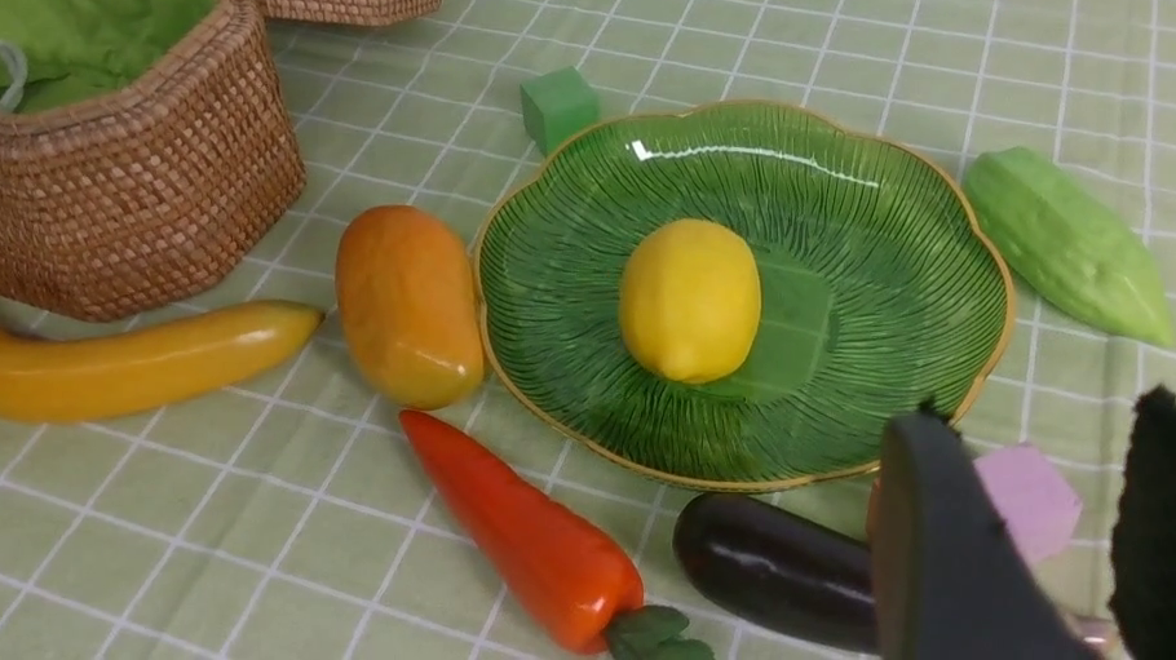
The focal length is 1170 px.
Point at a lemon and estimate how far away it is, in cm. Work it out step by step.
Position in the image: (693, 274)
Opposite edges: (690, 218), (690, 382)
Size in pixels = 382 - 218 = 164 px
Actual size ≈ 7.7 cm
Depth = focal length · actual size / size in pixels = 1170 · 7.7 / 164 = 54.9 cm
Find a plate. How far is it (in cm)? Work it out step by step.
Position in the image: (883, 339)
Opposite edges: (484, 335), (1001, 259)
Size in pixels = √((1001 - 484)² + (335 - 259)²) = 523 px
Actual size ≈ 24.9 cm
Depth = focal length · actual size / size in pixels = 1170 · 24.9 / 523 = 55.7 cm
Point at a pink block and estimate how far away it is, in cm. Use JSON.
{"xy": [1038, 503], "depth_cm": 46.3}
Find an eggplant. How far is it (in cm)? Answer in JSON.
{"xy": [768, 565], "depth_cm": 44.7}
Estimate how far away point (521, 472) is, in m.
0.53
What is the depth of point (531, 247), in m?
0.60
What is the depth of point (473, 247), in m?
0.63
